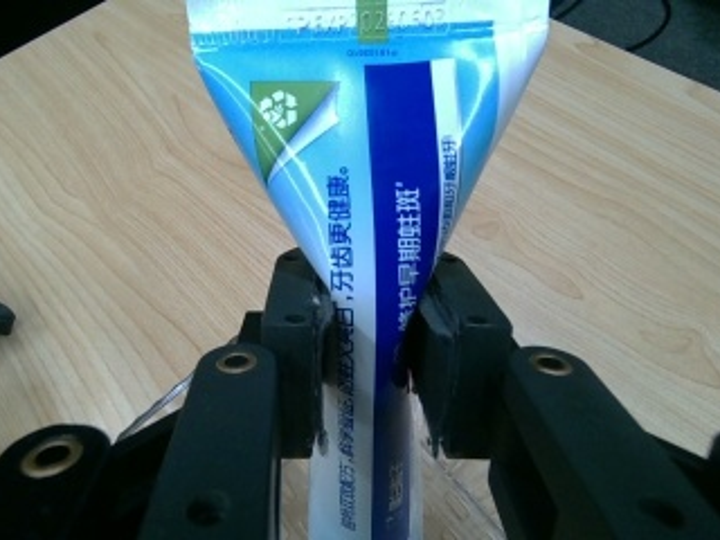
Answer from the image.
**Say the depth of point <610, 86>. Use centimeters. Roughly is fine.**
32

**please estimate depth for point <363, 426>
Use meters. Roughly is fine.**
0.09

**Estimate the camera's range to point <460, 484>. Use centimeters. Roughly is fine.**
21

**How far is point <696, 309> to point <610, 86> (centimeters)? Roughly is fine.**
16

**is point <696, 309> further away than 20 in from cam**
No.

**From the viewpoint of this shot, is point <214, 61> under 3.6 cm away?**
No.

